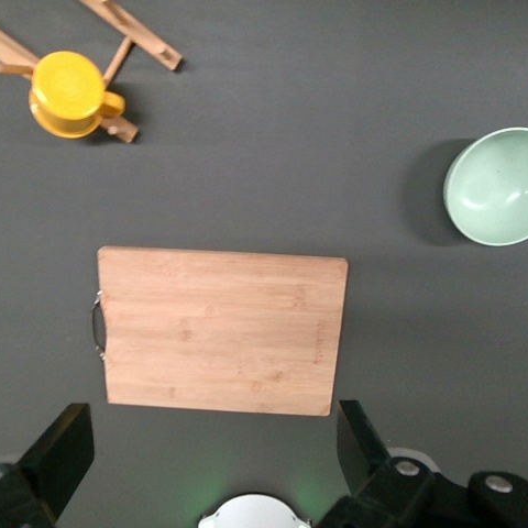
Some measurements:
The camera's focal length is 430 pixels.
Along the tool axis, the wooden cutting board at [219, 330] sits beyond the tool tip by 43 centimetres.
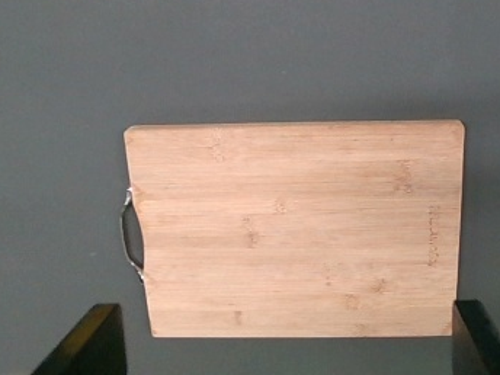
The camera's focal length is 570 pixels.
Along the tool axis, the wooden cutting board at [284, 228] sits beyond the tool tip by 41 centimetres.
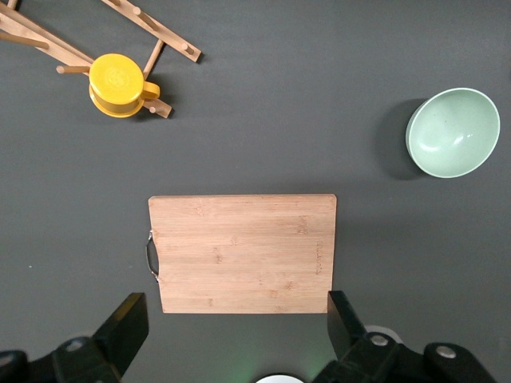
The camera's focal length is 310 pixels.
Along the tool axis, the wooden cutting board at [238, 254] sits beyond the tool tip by 40 centimetres.
